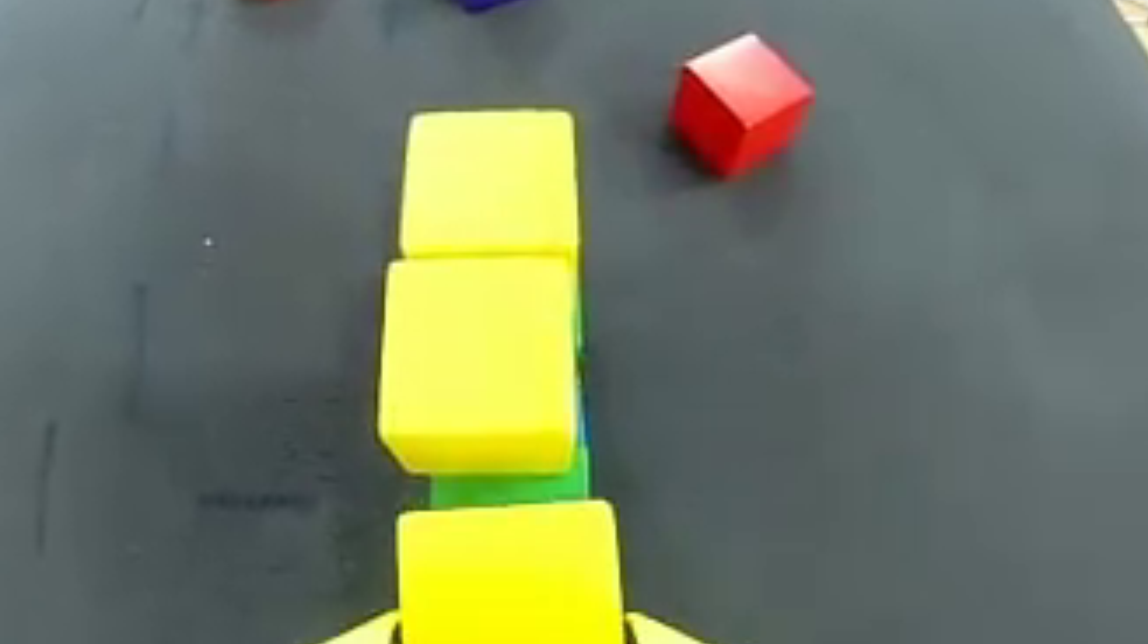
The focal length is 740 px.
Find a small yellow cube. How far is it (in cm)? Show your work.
Pixel: (491, 187)
Edges: (404, 189), (575, 189)
Size in pixels = 575 − 404 = 171 px
True size ≈ 3.1 cm
Distance from the camera = focal length × true size ÷ size in pixels = 740 × 3.1 ÷ 171 = 13.4 cm
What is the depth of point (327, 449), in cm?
20.6
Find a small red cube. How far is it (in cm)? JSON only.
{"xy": [740, 99], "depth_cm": 21.1}
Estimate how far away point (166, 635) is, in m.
0.186
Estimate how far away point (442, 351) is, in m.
0.119
